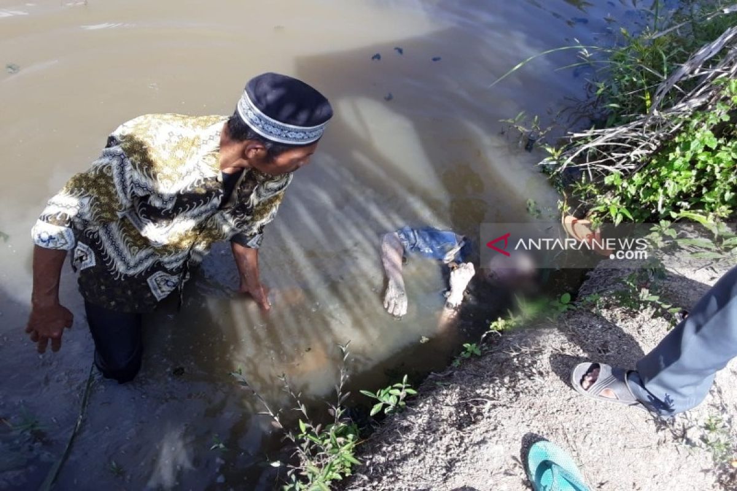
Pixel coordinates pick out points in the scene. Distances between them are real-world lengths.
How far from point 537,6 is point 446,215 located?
2902 millimetres

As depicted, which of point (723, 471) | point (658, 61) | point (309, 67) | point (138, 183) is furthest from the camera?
point (309, 67)

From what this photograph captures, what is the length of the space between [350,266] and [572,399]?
4.97 ft

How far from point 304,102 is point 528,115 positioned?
119 inches

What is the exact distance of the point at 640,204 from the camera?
338cm

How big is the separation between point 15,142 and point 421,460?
3255 millimetres

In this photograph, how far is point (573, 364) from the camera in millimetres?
2570

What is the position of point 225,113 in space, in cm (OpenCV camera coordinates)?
(-106, -98, 396)

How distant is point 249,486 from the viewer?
94.8 inches

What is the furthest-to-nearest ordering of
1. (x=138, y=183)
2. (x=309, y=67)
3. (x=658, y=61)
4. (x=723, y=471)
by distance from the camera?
(x=309, y=67) > (x=658, y=61) > (x=723, y=471) > (x=138, y=183)

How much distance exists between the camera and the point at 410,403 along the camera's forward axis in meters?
2.54

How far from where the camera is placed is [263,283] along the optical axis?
10.5ft

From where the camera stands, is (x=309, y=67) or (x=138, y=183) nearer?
(x=138, y=183)

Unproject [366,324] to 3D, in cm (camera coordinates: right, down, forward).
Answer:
(-1, 46, 310)

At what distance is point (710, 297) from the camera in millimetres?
1902

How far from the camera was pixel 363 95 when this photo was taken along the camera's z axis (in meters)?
4.30

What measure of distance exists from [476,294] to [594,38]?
314cm

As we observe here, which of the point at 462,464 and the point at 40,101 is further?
the point at 40,101

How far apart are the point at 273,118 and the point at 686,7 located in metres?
4.61

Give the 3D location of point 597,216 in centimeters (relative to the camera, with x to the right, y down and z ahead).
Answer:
(153, -19, 355)

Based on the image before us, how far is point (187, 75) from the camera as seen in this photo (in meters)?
4.11

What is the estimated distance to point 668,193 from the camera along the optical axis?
10.2ft

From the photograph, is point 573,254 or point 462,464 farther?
point 573,254
